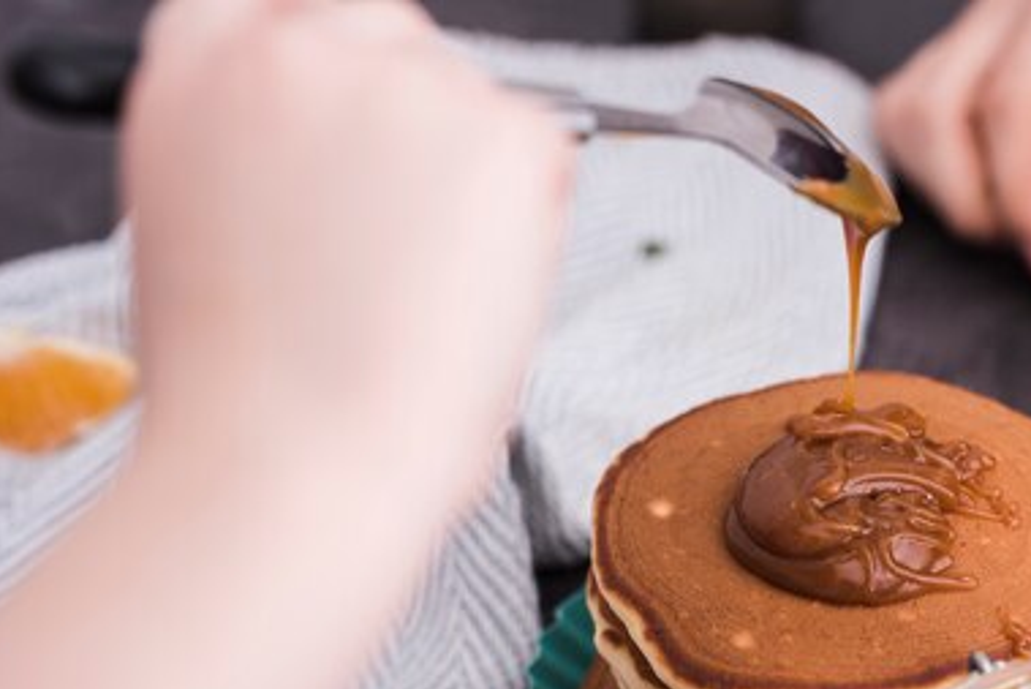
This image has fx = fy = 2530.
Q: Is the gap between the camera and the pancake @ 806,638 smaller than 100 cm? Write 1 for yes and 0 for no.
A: 1
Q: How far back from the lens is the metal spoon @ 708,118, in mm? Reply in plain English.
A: The metal spoon @ 708,118 has a depth from the camera of 519 mm.
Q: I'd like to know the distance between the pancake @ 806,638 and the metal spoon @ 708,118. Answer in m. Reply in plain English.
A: The distance of the pancake @ 806,638 from the metal spoon @ 708,118 is about 0.114 m.
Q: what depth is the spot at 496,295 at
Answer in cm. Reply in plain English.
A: The camera is separated from the spot at 496,295 by 40.4 cm.
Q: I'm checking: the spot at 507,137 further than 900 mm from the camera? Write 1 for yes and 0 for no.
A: 0
